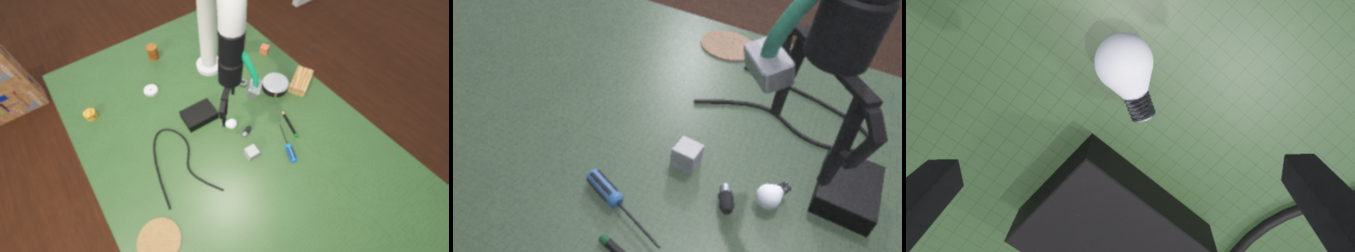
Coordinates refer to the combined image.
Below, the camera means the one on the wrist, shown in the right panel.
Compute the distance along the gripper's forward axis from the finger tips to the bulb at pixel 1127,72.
7 centimetres.

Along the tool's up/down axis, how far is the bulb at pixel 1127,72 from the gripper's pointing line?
1 centimetre up.

